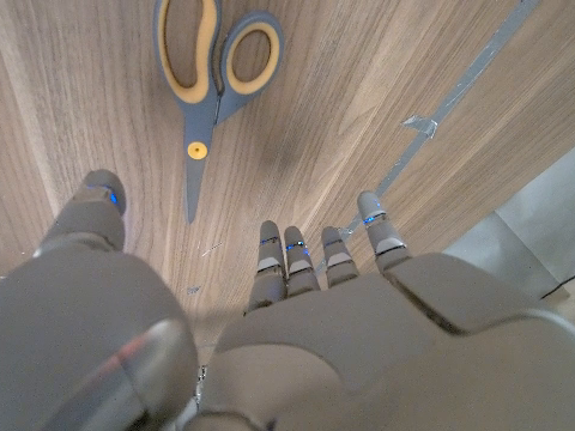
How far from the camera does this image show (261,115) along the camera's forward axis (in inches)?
9.36

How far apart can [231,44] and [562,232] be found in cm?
51.1

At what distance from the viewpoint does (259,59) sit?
202mm

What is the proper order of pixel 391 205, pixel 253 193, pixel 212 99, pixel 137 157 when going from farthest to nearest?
pixel 391 205, pixel 253 193, pixel 137 157, pixel 212 99

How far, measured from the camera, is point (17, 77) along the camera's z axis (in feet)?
0.530

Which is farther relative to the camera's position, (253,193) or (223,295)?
(223,295)

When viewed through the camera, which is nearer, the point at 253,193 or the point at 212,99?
the point at 212,99

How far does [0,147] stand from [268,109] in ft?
0.706

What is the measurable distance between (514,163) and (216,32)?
43.5 centimetres

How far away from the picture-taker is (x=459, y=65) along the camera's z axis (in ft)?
0.865

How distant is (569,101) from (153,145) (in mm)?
460

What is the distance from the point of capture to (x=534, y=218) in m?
0.459

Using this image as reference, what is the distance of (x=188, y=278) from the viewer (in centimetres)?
38.8

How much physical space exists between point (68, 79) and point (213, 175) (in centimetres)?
13.1

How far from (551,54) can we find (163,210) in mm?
408

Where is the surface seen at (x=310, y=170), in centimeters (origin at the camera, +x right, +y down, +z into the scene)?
(2.5, -4.6, 30.4)

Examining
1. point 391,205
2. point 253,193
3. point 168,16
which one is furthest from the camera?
point 391,205

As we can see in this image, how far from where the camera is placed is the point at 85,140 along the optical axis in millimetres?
204

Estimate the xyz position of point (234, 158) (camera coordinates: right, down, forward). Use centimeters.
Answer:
(-5.4, -5.1, 26.0)

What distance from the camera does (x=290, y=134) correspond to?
0.261 m

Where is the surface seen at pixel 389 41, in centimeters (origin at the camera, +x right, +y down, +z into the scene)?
(8.0, -12.7, 22.6)

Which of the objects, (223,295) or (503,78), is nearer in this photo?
(503,78)

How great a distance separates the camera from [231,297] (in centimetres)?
47.0
